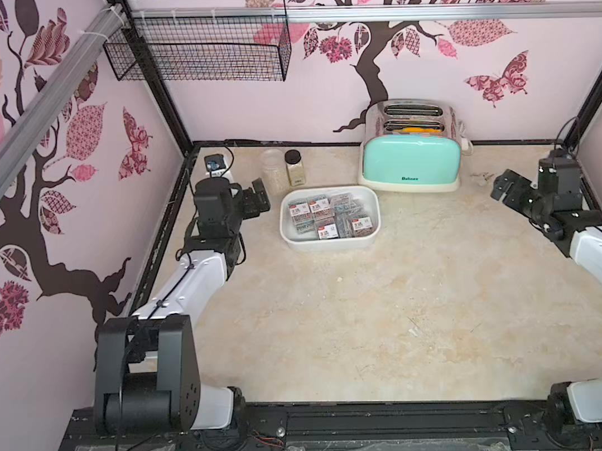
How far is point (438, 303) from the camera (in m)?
0.92
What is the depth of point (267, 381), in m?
0.82
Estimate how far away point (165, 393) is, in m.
0.43
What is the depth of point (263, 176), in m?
1.08
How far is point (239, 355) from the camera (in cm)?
85.4
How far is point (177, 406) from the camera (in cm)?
42.6
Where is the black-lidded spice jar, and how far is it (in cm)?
(295, 176), 109.8 cm
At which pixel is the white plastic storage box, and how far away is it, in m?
(326, 218), 1.014 m
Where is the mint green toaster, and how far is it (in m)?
(412, 145), 0.995 m
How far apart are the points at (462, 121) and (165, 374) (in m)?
0.99
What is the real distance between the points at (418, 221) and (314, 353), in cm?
42.0
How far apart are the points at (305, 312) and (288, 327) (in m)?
0.05
